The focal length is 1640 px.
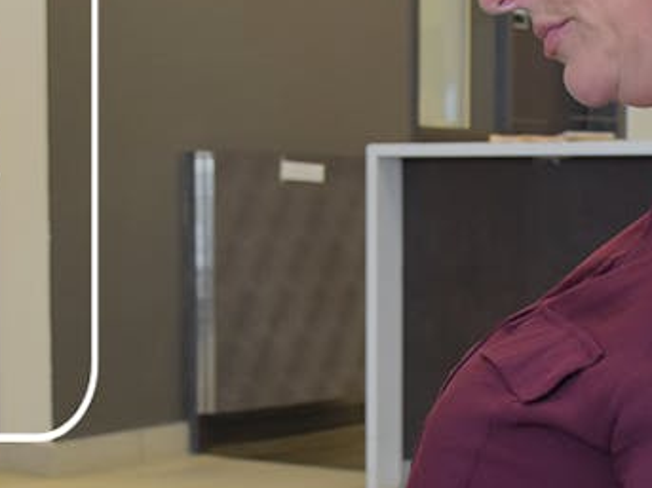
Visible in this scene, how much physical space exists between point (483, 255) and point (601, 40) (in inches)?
150

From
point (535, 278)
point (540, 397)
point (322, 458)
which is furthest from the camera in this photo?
point (322, 458)

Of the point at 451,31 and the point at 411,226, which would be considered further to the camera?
the point at 451,31

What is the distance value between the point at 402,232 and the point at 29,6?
1.38m

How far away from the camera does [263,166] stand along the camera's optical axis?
5887 mm

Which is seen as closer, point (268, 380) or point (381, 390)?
point (381, 390)

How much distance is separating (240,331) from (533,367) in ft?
16.4

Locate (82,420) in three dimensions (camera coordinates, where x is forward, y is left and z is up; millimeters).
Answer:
(5230, 772, -561)

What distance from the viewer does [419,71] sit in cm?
679

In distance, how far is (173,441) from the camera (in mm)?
5574

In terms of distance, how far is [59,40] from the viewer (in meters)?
5.14

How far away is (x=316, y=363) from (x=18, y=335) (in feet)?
4.36

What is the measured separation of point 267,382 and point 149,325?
586 mm

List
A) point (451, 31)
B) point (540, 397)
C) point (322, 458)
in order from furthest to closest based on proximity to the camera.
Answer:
point (451, 31) → point (322, 458) → point (540, 397)

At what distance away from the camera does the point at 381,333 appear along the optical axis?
15.6 ft

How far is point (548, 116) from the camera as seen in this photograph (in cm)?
756

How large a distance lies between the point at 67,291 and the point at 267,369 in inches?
37.8

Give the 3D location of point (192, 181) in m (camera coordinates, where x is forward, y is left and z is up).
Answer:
(5.63, 0.46, 0.22)

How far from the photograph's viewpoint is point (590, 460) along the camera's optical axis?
78 cm

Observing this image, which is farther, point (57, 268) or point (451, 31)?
point (451, 31)

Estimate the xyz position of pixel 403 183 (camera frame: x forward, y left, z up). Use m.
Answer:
(4.85, -0.23, 0.18)

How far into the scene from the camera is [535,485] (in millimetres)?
800

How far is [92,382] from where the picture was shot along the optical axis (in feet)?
17.3
